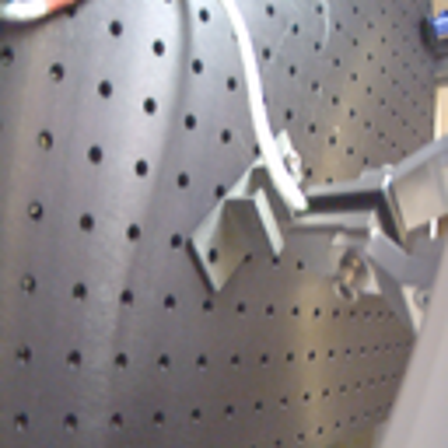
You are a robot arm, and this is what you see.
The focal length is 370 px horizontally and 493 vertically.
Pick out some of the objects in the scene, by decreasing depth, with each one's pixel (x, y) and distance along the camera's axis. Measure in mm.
blue and black object: [435, 29]; 384 mm
gray metal angle bracket: [246, 218]; 203 mm

